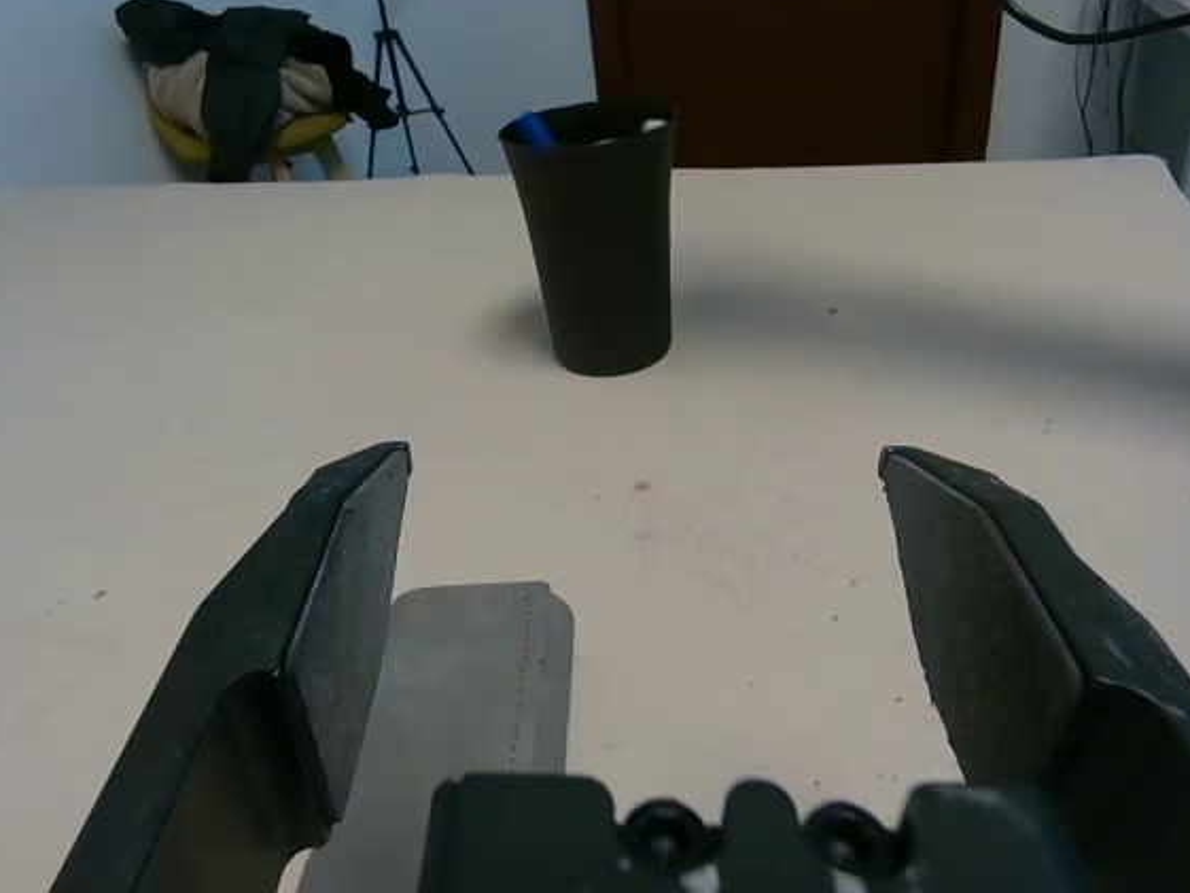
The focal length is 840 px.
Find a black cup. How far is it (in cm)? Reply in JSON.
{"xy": [592, 191], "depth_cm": 35.2}
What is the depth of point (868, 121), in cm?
177.5
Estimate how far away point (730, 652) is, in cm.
24.9
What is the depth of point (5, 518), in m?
0.367
